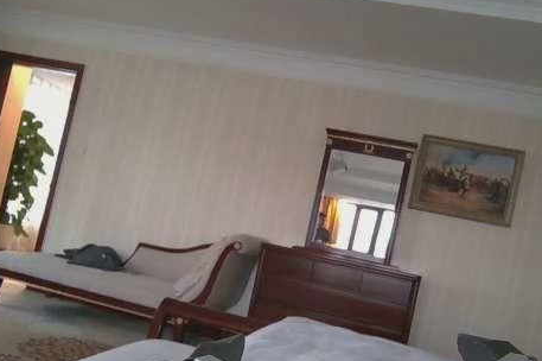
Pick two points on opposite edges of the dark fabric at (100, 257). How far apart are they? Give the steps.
True size ~ 47.7 cm
Opposite edges: (64, 250), (121, 261)
Size in pixels = sqrt((121 - 64)**2 + (261 - 250)**2) = 58 px
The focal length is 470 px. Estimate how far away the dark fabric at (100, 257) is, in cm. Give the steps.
Distance = focal length * true size / size in pixels = 470 * 47.7 / 58 = 386.5 cm
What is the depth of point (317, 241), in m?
3.608
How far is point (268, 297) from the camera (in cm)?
322.7
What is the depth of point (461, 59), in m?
3.256
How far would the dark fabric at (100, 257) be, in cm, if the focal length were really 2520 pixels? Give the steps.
Distance = focal length * true size / size in pixels = 2520 * 47.7 / 58 = 2072.5 cm
